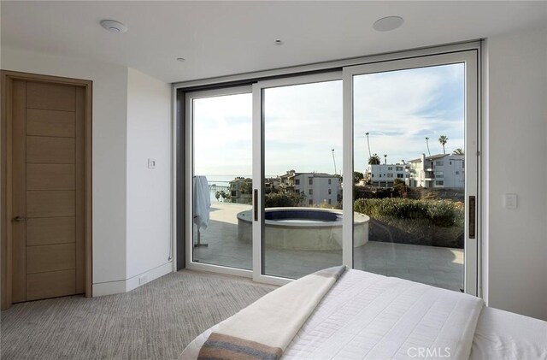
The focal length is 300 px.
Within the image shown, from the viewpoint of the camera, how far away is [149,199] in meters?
3.60

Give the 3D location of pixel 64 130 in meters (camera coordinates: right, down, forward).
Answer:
(-2.17, -0.51, 3.11)

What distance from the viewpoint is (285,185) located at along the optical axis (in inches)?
138

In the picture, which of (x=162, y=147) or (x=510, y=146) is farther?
(x=162, y=147)

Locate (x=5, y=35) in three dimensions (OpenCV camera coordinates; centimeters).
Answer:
(-225, -122, 252)

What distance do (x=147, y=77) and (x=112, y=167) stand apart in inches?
45.3

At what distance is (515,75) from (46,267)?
184 inches

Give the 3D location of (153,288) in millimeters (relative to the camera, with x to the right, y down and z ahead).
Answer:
(-1356, 1226, 3385)

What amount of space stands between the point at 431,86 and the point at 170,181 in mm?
3188

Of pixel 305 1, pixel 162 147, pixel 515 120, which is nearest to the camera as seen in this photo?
pixel 305 1

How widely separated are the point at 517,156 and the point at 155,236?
377cm

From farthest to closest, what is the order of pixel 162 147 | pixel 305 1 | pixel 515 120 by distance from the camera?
1. pixel 162 147
2. pixel 515 120
3. pixel 305 1

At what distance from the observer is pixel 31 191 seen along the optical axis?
2992 mm

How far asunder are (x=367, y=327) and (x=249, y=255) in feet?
8.38

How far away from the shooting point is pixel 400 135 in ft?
9.68

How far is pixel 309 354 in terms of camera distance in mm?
1186

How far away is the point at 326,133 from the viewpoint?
10.8 ft

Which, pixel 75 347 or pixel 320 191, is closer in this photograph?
pixel 75 347

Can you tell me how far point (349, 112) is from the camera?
3.09 metres

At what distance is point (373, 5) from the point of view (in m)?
2.04

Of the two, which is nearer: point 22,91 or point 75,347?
point 75,347

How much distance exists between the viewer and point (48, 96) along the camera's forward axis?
305 centimetres

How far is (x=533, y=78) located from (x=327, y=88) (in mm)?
1736
